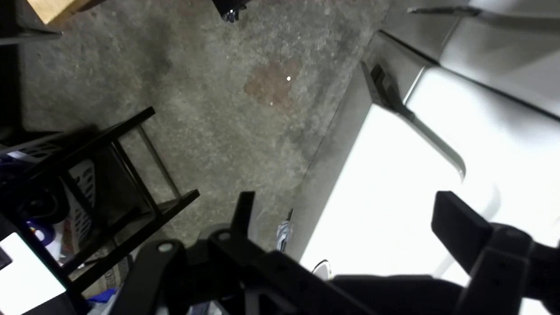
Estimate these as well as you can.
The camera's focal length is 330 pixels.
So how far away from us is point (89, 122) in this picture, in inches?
~58.9 in

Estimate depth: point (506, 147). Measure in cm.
~32.5 cm

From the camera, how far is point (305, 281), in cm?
~8.5 cm

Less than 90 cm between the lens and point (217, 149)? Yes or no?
no

